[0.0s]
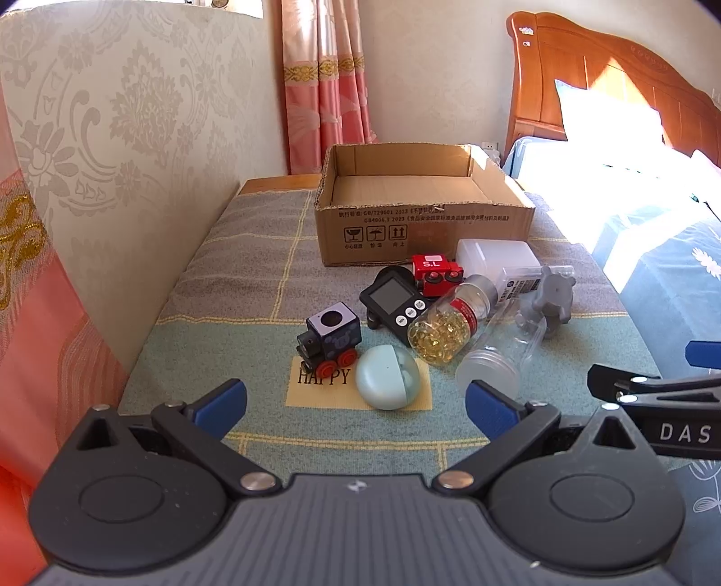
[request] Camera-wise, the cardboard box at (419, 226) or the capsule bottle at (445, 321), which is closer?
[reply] The capsule bottle is the nearer one.
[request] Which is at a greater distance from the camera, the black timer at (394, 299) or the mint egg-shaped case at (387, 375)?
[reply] The black timer is deeper.
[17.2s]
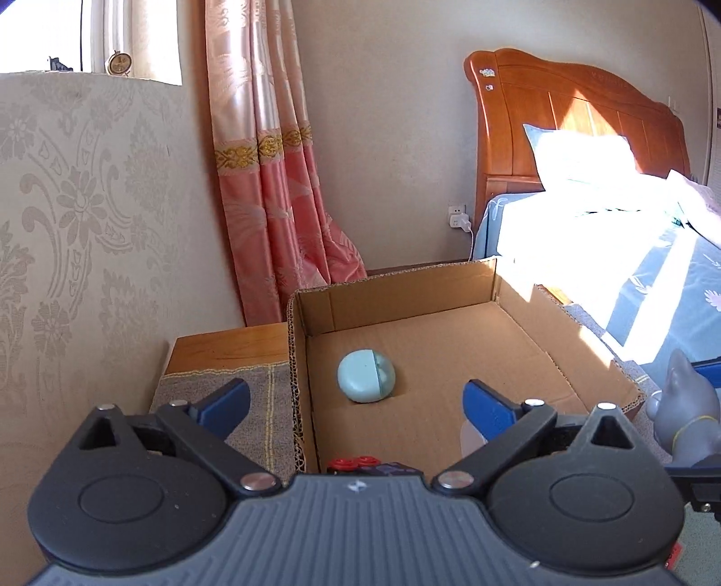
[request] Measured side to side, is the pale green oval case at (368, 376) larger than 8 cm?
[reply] Nope
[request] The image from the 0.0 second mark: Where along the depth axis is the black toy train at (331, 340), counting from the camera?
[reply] 26.2 cm or so.
